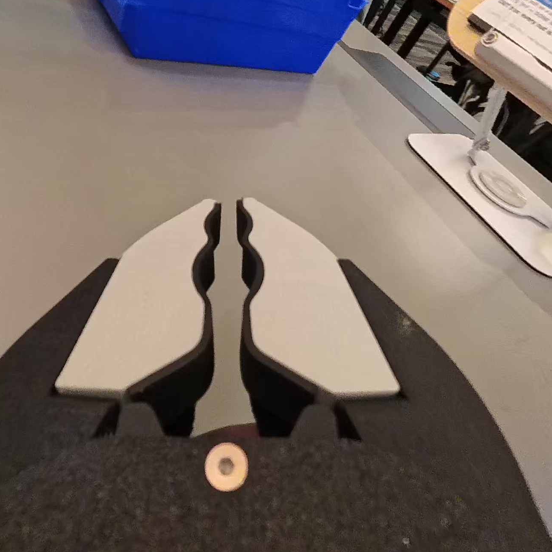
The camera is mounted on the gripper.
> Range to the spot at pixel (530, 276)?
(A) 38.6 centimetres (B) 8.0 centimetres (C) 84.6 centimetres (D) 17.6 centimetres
A
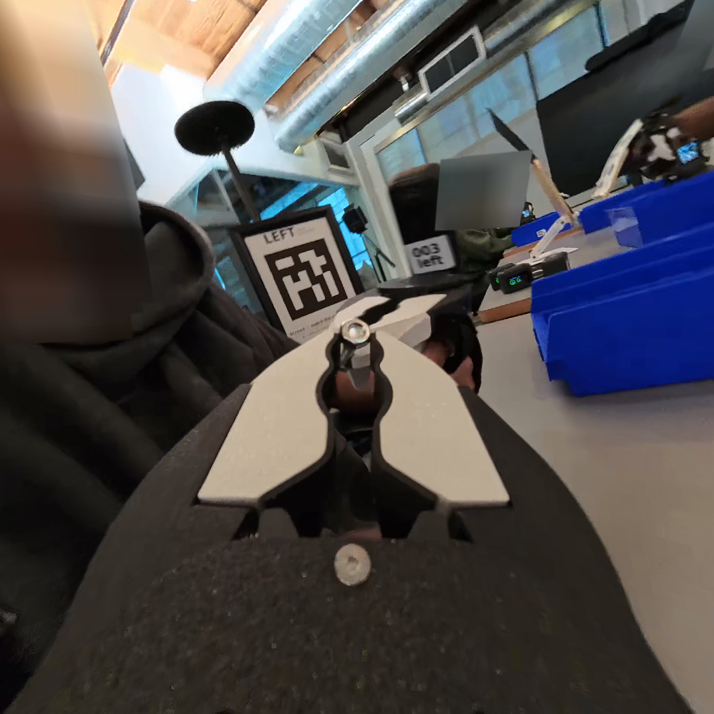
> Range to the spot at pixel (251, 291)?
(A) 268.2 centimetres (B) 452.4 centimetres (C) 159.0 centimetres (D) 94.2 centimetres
B
